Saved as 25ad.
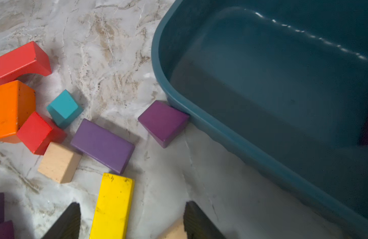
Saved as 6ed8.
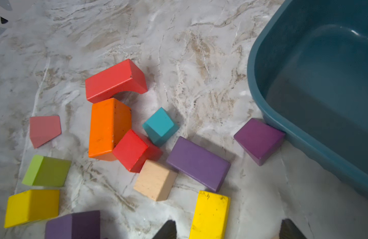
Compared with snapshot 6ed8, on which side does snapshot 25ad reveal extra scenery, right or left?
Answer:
Right.
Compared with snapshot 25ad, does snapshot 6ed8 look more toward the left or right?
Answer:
Left.
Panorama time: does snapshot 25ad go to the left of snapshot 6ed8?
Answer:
No.
